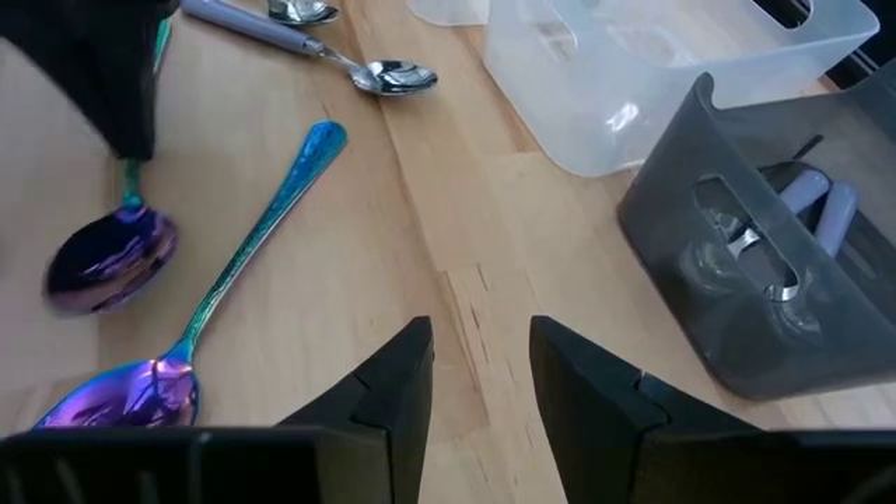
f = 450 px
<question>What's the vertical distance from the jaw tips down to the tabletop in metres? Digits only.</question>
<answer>0.088</answer>
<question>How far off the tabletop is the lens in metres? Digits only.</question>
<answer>0.187</answer>
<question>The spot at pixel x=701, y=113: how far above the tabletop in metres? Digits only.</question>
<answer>0.078</answer>
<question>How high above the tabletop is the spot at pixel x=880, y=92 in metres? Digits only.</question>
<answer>0.060</answer>
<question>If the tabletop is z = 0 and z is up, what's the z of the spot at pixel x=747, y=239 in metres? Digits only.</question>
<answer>0.062</answer>
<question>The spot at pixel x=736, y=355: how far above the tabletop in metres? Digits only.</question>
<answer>0.022</answer>
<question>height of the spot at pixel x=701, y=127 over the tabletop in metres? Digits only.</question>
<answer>0.074</answer>
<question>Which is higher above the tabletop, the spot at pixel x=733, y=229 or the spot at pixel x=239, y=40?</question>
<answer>spot at pixel x=733, y=229</answer>
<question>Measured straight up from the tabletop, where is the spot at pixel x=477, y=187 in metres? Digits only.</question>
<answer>0.000</answer>
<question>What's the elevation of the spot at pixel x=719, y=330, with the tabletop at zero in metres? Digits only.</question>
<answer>0.022</answer>
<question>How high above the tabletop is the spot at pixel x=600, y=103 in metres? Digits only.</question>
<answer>0.049</answer>
